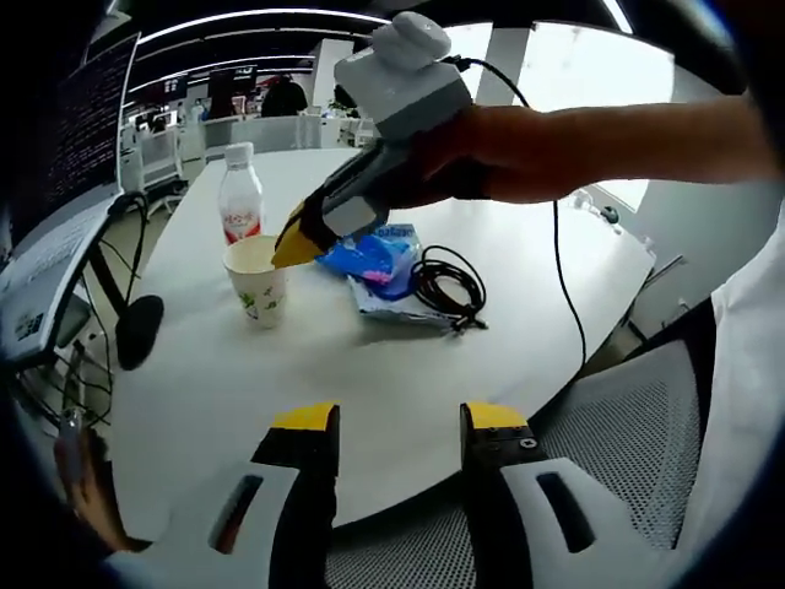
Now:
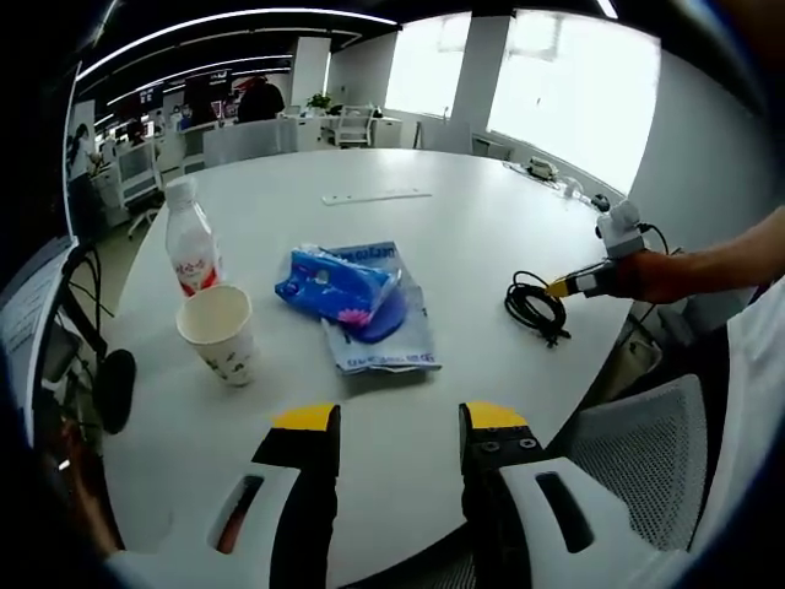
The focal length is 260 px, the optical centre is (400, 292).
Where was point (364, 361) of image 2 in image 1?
[384, 310]
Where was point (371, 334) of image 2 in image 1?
[391, 292]
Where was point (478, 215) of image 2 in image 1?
[490, 213]
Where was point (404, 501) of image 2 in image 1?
[412, 436]
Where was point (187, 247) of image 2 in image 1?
[238, 201]
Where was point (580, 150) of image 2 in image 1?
hidden
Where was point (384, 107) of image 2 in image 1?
hidden
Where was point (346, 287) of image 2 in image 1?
[371, 254]
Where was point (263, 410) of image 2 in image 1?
[288, 347]
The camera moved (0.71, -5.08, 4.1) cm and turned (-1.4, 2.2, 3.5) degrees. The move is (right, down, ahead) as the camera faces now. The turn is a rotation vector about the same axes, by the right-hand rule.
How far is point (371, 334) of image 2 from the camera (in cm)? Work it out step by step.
Match in image 1: (391, 292)
Lens distortion: small
Without the rotation = (391, 292) rotated by (1.4, -2.2, -3.5) degrees = (381, 286)
Disparity in y = 286 − 334 = -48 px
Pixels from centre = 286 − 292 = -6 px
Depth = (focal length × move down − pixels from centre × move ahead) / disparity = (260 × (-5.08) − (-6) × 4.1) / (-48) = (-1320.8 − (-24.6)) / (-48) = -1296.2 / (-48) = 27.0 cm
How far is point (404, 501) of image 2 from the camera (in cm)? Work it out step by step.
Match in image 1: (412, 436)
Lens distortion: too large to triangulate
Estimated depth ≈ 15.7 cm
